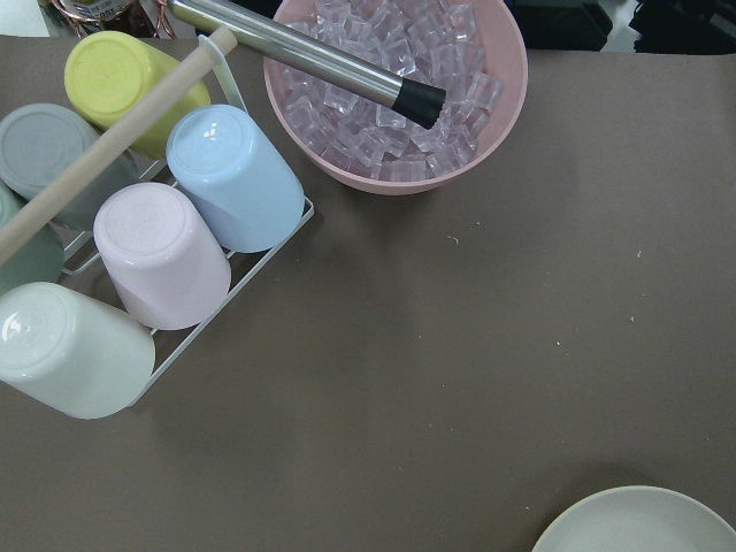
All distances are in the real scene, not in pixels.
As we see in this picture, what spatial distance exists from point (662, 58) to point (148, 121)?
482 millimetres

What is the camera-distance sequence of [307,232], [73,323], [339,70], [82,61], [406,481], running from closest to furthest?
[73,323], [82,61], [339,70], [406,481], [307,232]

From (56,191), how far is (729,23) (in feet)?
1.99

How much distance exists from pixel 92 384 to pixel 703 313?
19.07 inches

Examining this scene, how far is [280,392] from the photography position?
0.44 meters

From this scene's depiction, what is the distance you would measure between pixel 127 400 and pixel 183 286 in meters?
0.09

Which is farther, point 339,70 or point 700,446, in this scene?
point 700,446

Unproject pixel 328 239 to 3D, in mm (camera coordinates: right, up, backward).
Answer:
(-35, 35, -470)

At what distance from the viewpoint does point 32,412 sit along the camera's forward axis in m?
0.43

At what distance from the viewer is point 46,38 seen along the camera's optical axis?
1.647 ft

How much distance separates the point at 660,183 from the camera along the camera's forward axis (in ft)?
1.62

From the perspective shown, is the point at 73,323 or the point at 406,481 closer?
the point at 73,323

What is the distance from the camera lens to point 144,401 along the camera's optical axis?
17.20 inches

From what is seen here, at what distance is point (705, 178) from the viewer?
1.629ft

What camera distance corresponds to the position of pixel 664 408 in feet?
1.49

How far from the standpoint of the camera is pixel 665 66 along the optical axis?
518mm

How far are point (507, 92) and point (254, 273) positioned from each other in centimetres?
25.5

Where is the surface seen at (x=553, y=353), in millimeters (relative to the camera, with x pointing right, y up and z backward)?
(159, -64, -458)

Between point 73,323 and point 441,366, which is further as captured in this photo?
point 441,366

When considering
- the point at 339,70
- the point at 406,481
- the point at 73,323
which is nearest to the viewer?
the point at 73,323

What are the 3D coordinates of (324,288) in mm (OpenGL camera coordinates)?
(-38, -8, -462)

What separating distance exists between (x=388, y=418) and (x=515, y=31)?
12.67 inches

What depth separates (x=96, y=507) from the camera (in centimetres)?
42.0
